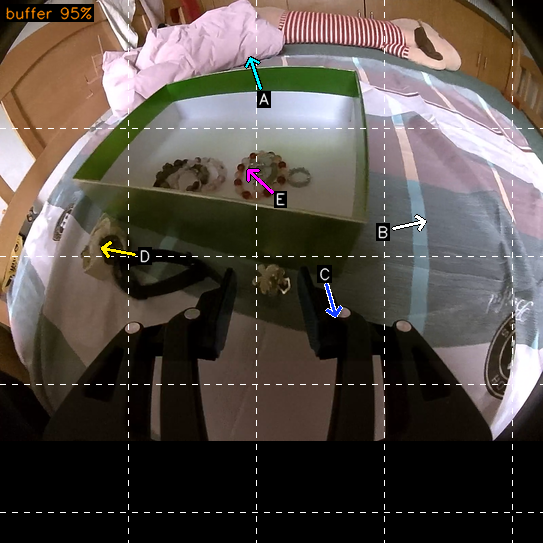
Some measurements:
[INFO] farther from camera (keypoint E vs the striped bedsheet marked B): Keypoint E.
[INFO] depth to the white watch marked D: 14.5cm.
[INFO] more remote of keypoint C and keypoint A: Keypoint A.
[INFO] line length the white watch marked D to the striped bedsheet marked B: 28.8cm.
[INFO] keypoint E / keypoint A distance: 46.3cm.
